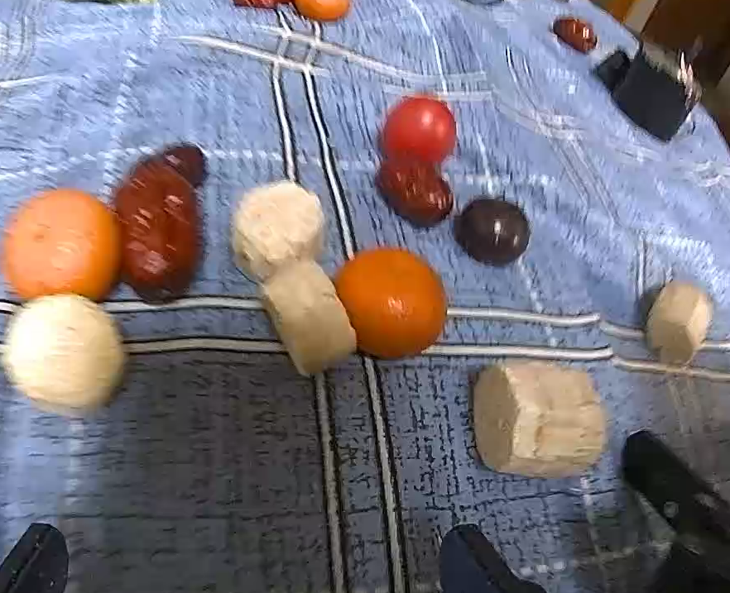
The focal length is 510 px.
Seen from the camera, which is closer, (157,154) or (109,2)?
(157,154)

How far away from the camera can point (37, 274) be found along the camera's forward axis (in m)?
0.116

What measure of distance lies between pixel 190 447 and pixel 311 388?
0.038 m

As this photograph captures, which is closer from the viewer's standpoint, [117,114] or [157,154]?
[157,154]

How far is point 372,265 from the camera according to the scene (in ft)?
0.466

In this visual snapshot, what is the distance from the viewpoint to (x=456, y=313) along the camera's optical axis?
17.2cm

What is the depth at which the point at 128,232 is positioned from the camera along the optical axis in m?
0.131

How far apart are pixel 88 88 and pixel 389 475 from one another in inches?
7.36

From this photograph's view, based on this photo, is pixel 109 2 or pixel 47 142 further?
pixel 109 2

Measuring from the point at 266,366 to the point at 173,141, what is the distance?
10.3 centimetres

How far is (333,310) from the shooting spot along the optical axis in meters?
0.130

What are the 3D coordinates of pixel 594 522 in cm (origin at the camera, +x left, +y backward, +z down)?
(-7.8, -14.2, 6.8)

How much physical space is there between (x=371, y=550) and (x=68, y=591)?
79 millimetres

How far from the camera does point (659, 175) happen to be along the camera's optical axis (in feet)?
0.954

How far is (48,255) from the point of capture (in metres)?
0.117

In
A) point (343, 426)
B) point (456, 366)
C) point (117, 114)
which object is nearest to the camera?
point (343, 426)

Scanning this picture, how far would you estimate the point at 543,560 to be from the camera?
131 mm

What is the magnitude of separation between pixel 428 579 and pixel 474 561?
0.129 feet

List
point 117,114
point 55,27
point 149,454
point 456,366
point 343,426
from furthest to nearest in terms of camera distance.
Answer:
1. point 55,27
2. point 117,114
3. point 456,366
4. point 343,426
5. point 149,454

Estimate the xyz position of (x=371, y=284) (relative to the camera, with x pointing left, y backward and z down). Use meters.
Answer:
(-0.002, -0.139, -0.003)

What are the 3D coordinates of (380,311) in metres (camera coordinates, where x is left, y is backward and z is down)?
(-0.004, -0.137, 0.004)

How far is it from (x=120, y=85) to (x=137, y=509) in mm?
172

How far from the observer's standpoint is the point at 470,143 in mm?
230
